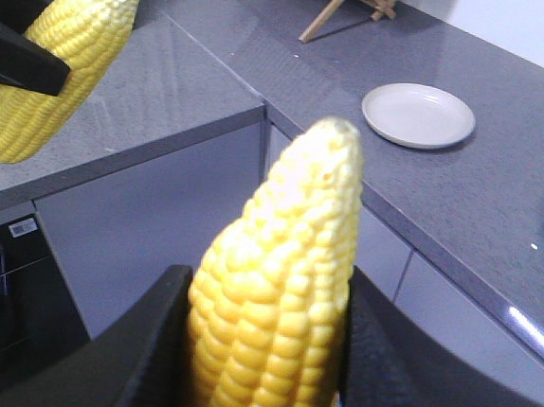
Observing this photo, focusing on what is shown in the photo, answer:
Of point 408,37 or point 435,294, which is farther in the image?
point 408,37

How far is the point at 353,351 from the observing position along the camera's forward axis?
10.1cm

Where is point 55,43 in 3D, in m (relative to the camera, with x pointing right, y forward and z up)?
(-0.118, 0.253, 0.088)

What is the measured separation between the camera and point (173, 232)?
1.041m

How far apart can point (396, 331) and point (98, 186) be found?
81.3cm

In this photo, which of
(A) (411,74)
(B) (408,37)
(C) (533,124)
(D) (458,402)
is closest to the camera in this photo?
(D) (458,402)

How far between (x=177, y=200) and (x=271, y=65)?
363 mm

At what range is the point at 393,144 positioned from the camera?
2.776 feet

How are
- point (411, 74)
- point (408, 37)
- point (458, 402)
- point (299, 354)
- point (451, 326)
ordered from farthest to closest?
point (408, 37) → point (411, 74) → point (451, 326) → point (299, 354) → point (458, 402)

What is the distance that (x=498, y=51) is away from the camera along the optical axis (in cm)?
111.5

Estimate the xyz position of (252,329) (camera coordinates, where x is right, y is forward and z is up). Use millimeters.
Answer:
(-4, 95, -25)

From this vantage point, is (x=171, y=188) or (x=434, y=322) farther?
(x=171, y=188)

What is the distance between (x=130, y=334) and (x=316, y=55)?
1.063 meters

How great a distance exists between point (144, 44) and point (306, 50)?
0.381 meters

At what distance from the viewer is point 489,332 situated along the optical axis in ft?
2.194

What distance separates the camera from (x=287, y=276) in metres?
0.094

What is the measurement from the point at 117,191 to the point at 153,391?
32.57 inches

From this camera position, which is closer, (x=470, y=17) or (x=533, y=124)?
(x=533, y=124)

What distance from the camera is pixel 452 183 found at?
0.774 metres

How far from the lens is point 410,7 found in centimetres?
129.2

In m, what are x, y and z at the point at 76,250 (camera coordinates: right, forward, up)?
(-0.378, 0.910, -0.091)

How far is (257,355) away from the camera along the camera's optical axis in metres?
0.095

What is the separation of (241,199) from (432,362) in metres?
1.036
